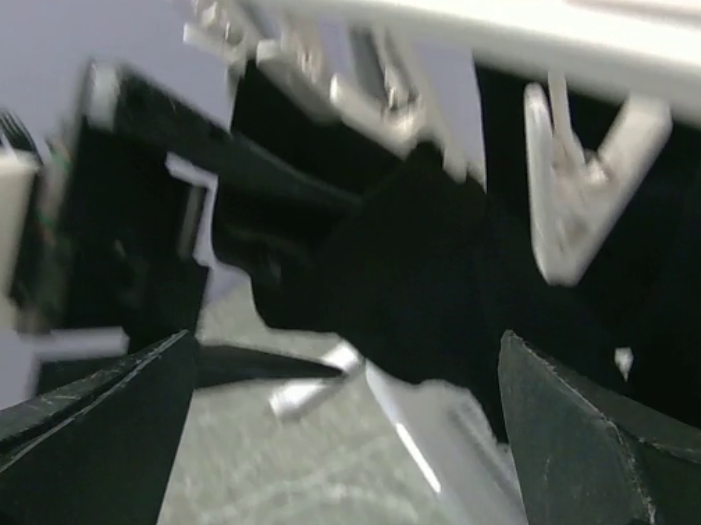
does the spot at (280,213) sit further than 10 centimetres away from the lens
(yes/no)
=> yes
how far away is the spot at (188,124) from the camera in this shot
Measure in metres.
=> Close to 0.204 metres.
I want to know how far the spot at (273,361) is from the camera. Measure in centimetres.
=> It's 23.8 centimetres away.
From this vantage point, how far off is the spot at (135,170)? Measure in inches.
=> I'd say 8.5 inches.
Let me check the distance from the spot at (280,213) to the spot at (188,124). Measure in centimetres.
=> I'd say 5.9 centimetres.
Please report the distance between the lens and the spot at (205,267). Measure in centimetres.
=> Looks like 26.4 centimetres.
